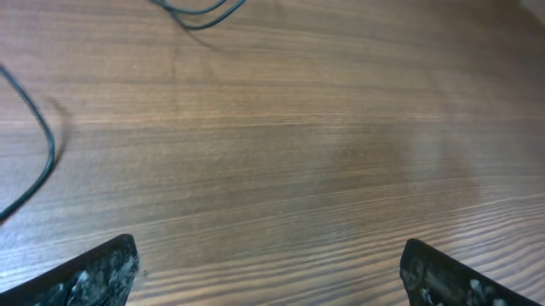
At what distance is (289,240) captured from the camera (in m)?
0.228

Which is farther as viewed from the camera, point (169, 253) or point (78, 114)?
point (78, 114)

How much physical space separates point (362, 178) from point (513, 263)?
18.8cm

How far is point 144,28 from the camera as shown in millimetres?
289

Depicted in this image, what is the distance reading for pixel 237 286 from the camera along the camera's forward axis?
0.199m

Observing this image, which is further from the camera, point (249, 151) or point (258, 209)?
point (249, 151)

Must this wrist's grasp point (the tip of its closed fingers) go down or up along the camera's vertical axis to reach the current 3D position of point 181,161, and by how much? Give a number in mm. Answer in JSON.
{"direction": "up", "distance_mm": 27}

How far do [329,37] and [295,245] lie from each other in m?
0.293

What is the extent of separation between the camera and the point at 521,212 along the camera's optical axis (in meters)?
0.336

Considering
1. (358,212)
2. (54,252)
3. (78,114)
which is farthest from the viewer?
(358,212)

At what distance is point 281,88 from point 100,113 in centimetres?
17.8

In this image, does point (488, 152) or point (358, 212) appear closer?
point (358, 212)

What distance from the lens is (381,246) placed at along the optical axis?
25.2cm

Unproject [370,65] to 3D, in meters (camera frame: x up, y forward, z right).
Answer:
(0.123, 0.384, 0.137)

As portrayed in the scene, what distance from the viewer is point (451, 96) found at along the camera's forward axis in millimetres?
413

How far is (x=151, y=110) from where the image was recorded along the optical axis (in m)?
0.245

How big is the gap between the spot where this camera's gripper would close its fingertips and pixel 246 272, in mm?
125

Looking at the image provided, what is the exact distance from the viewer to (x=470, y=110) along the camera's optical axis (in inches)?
16.18

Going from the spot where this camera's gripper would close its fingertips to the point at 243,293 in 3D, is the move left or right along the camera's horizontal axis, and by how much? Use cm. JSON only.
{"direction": "left", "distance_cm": 2.0}

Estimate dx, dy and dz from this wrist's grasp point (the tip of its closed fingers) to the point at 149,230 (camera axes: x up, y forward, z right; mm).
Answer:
(-22, 104, -88)

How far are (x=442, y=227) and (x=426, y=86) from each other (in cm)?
21.9

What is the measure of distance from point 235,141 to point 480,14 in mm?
695

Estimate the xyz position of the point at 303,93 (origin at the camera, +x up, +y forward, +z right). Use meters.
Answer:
(0.070, 0.316, 0.035)

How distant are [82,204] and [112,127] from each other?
0.218 ft

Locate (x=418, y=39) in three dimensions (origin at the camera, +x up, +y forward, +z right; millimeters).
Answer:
(196, 469, 249)

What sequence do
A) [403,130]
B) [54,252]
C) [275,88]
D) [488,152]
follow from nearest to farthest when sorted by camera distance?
[54,252] → [275,88] → [403,130] → [488,152]

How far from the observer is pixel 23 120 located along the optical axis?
8.19 inches
